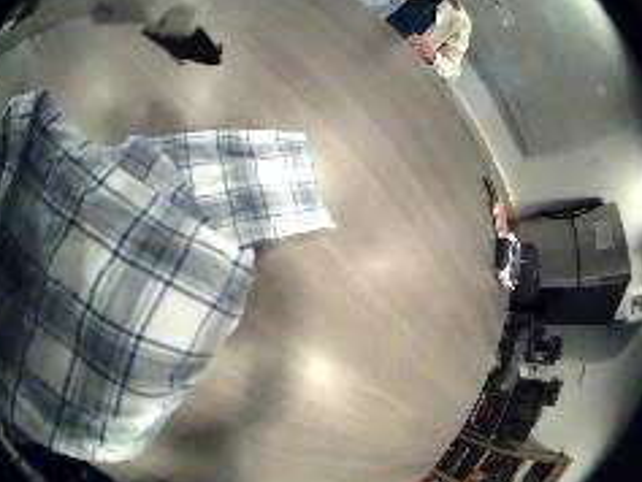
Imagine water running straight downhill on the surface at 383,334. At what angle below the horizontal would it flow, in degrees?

0 deg

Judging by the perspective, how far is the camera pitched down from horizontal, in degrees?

61 deg

